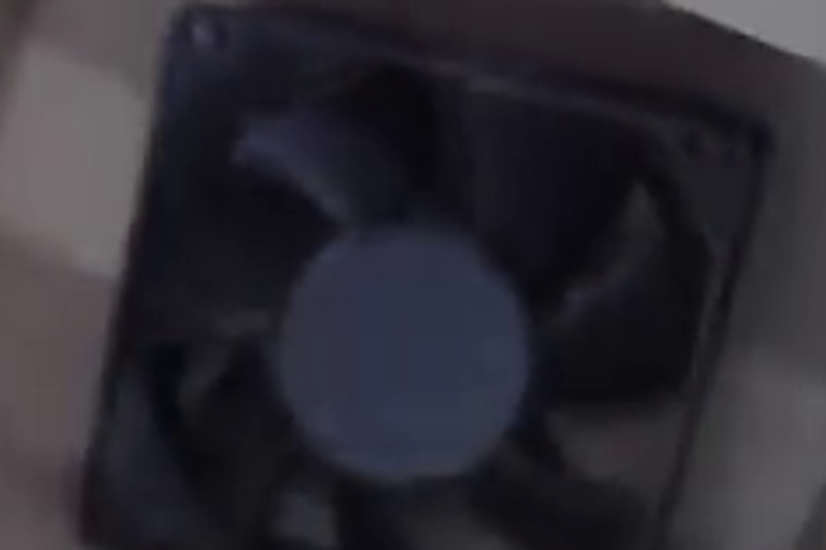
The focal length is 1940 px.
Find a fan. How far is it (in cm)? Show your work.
Pixel: (414, 264)
Endpoints: (128, 279), (683, 424)
Size in pixels = sqrt((683 - 128)**2 + (424 - 279)**2) = 574 px
Physical size ~ 9.0 cm
Distance from the camera = focal length * physical size / size in pixels = 1940 * 9.0 / 574 = 30.4 cm
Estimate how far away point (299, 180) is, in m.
0.296
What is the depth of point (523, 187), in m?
0.285
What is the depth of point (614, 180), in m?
0.283
